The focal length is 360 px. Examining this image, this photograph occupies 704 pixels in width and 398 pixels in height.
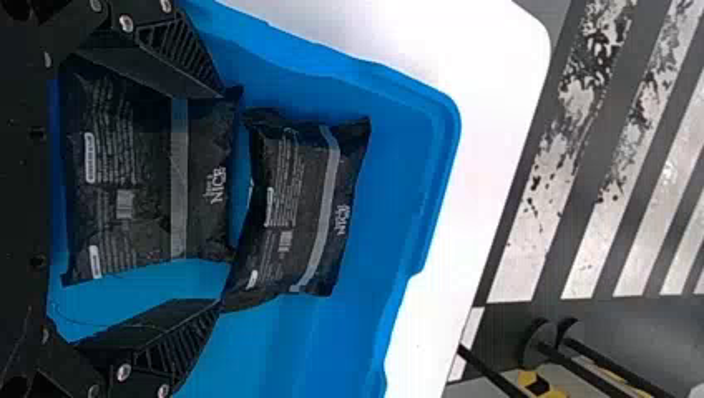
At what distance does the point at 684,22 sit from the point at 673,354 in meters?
3.51

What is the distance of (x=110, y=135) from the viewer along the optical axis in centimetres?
17.9

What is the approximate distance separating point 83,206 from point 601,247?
2738 mm

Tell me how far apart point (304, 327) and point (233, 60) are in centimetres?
21.3

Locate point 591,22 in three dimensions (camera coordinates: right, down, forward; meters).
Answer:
(1.084, -0.796, 1.610)

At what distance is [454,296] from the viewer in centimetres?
39.4

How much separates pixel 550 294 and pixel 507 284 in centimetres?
47.4

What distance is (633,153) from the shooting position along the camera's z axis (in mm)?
2150

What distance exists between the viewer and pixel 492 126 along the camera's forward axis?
35.4cm

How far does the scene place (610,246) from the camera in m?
2.33

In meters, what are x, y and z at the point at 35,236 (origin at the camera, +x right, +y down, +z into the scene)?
(-0.077, 0.009, 0.086)

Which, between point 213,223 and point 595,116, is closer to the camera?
point 213,223

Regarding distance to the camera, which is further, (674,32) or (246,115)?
(674,32)

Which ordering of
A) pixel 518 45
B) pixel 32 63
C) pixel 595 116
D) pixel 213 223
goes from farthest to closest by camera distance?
1. pixel 595 116
2. pixel 518 45
3. pixel 213 223
4. pixel 32 63

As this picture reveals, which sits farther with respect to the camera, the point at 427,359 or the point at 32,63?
the point at 427,359

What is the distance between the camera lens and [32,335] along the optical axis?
0.09m

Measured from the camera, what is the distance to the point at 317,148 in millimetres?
218

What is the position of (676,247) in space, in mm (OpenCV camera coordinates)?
(2732, 425, 3000)

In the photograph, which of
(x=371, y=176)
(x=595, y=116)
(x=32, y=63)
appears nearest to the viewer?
(x=32, y=63)

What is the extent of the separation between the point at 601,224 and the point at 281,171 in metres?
2.54

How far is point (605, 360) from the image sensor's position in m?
2.11

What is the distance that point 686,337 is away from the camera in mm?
3865

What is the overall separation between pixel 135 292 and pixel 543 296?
227.7cm
